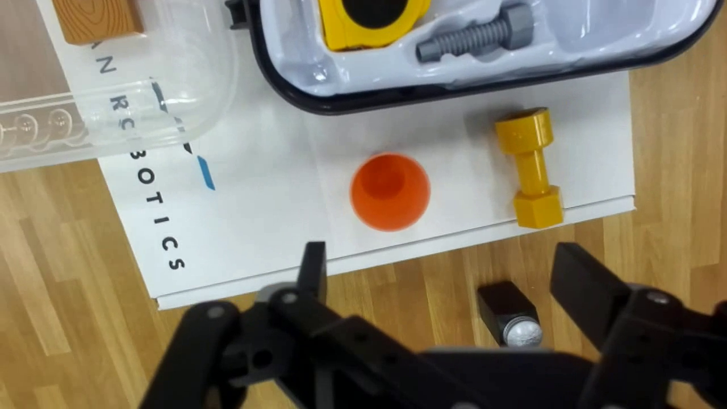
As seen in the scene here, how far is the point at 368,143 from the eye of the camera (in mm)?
258

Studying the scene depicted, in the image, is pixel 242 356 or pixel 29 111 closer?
pixel 242 356

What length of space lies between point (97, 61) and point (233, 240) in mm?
130

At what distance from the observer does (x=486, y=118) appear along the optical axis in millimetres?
254

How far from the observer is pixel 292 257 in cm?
27.5

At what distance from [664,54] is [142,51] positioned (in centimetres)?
27.7

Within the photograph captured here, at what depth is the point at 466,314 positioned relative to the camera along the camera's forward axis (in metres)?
0.414

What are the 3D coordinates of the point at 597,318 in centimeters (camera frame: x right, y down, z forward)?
(7.3, 3.5, 13.0)

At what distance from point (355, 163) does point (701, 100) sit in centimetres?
32.7

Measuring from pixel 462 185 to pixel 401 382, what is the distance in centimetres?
20.0

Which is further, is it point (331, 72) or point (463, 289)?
point (463, 289)

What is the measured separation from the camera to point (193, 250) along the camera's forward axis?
0.273m

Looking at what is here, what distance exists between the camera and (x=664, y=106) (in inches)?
14.45

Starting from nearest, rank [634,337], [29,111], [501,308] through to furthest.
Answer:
[634,337], [29,111], [501,308]

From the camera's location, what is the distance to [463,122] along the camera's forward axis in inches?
10.03

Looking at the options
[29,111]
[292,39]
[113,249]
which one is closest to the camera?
[292,39]

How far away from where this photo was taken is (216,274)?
27.7 cm

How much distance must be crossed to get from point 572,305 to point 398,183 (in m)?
0.133

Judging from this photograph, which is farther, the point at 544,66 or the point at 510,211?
the point at 510,211

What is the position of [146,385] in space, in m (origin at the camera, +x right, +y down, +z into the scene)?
(-0.224, 0.185, 0.431)

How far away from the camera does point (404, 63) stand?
0.196 metres

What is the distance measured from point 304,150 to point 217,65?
2.73 inches

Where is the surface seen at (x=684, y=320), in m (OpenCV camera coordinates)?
(0.084, 0.030, 0.109)
